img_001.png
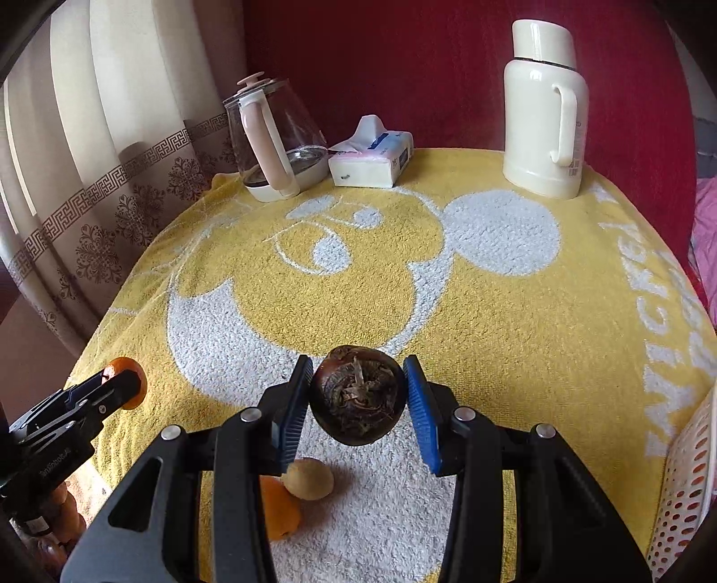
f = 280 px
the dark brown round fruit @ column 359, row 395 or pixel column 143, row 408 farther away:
Pixel column 143, row 408.
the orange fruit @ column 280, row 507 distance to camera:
10.2 cm.
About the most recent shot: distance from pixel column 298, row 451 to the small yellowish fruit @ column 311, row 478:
3.3 cm.
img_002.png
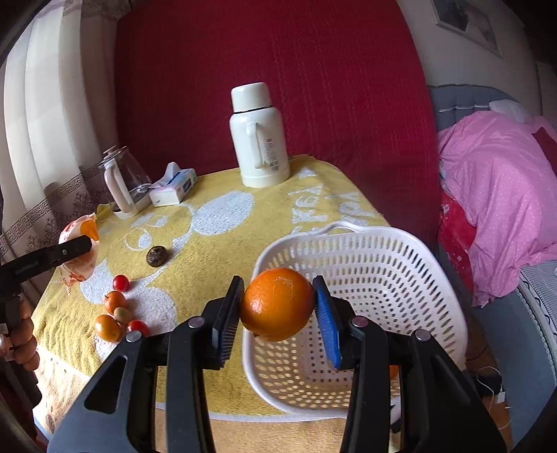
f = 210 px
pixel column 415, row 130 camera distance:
84.1 cm.
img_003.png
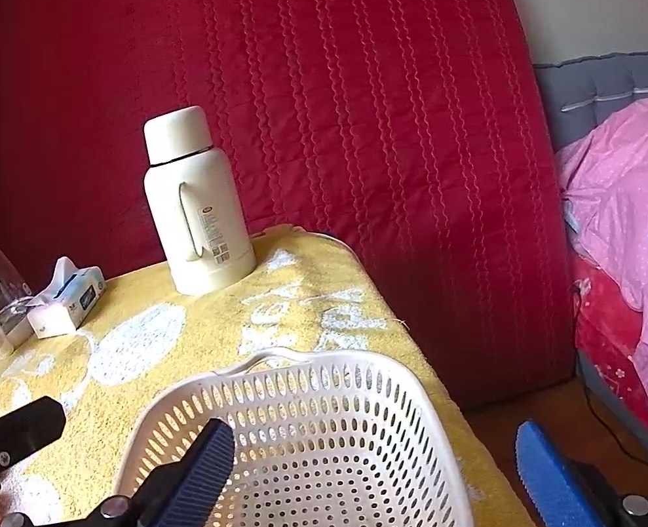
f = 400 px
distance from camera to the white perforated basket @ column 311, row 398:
24.2 cm.
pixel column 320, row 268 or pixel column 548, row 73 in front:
Pixel column 320, row 268.
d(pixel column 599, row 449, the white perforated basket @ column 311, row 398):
105.4 cm.
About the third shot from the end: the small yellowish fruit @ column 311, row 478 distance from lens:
11.5 cm.
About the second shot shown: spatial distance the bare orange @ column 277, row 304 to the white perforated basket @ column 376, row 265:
16.4 cm.
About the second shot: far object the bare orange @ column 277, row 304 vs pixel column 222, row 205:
Pixel column 222, row 205.
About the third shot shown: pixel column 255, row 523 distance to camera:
20.8 cm.
